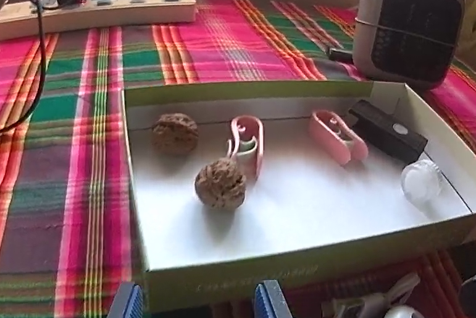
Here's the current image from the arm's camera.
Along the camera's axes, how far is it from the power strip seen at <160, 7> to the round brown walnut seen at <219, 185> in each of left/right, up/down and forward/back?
Right 55 millimeters; down 218 millimeters; back 214 millimeters
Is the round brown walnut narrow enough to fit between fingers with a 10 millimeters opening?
No
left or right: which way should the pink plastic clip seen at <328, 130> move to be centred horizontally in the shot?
Left
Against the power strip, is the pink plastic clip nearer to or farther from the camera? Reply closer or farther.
Closer
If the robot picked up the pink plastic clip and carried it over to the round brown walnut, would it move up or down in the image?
Down
